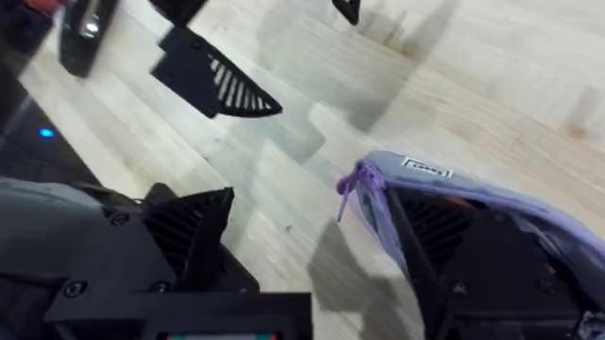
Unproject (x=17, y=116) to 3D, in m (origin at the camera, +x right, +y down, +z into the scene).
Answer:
(-1.051, -0.176, 1.253)

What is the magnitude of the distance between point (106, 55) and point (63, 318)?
584 mm

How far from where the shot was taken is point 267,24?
17.81 inches

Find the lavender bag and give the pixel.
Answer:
(492, 202)

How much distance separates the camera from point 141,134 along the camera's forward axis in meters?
0.496

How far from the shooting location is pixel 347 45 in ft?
1.304

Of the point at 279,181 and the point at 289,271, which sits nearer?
the point at 289,271

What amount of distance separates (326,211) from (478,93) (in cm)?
18.8

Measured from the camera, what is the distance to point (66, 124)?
0.569m

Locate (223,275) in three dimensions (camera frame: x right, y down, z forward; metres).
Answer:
(-0.092, 0.122, 0.381)

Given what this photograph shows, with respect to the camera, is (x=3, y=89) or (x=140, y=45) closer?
(x=140, y=45)

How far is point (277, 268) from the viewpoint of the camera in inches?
14.53

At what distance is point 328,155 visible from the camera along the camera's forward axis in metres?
0.376

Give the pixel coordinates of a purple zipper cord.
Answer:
(370, 177)

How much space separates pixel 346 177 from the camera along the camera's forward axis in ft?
1.122

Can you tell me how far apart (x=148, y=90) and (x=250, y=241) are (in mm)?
287

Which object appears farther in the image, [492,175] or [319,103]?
[319,103]

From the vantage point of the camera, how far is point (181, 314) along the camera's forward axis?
0.323ft
